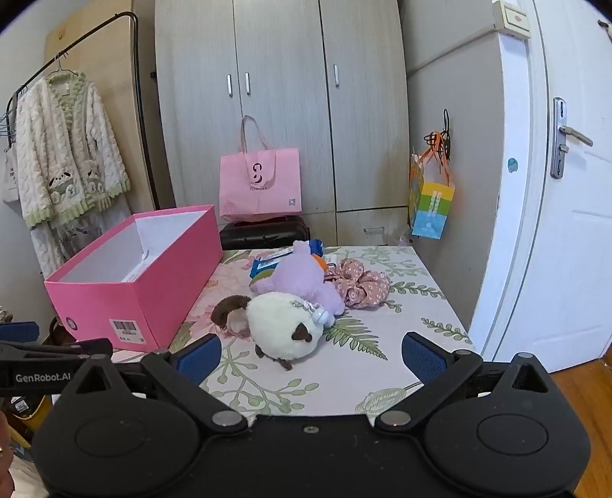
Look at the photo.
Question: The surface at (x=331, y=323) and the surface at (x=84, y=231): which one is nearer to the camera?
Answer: surface at (x=331, y=323)

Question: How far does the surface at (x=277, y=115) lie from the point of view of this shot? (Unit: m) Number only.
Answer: 1.014

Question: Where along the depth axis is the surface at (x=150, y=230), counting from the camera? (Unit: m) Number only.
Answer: 0.541

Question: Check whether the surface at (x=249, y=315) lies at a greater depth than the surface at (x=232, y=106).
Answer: No.

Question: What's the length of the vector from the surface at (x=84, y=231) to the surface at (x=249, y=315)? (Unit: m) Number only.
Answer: 1.494

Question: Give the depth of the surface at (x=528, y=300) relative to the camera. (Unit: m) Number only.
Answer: 0.693

